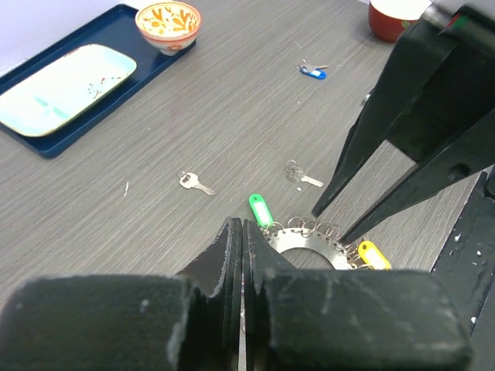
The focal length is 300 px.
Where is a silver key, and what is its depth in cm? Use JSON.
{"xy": [197, 183], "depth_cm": 42.4}
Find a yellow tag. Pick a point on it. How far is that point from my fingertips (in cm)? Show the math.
Where the fingertips would meet: at (241, 224), depth ≈ 14.9 cm
Yellow tag: at (373, 253), depth ≈ 35.9 cm
Ahead = object depth - fingertip depth = 35.9 - 14.9 = 21.0 cm
Right of the fingertips ≈ 15.2 cm
Down from the fingertips ≈ 6.1 cm
Total distance = √(ahead² + right² + down²) = √(21.0² + 15.2² + 6.1²) = 26.6 cm
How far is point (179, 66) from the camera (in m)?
0.558
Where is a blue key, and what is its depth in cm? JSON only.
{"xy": [313, 73], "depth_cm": 55.0}
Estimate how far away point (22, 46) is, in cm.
53.8
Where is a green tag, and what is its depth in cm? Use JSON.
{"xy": [261, 209], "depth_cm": 39.2}
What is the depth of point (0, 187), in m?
0.415
